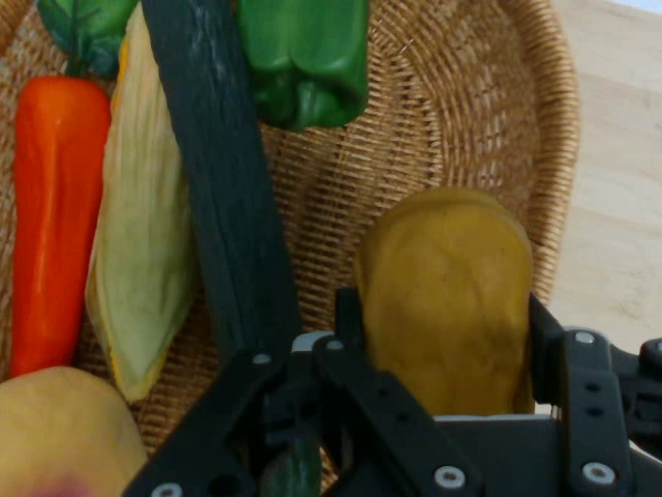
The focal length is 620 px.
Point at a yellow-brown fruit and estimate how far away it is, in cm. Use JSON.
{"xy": [444, 279], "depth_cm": 16.3}
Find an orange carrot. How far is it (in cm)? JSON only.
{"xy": [57, 217], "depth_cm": 28.8}
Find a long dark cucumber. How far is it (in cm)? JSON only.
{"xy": [228, 206], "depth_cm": 25.2}
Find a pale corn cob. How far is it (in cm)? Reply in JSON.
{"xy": [145, 259], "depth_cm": 27.6}
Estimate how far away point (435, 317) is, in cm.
16.1
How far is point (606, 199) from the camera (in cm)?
33.0
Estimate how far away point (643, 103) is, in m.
0.34
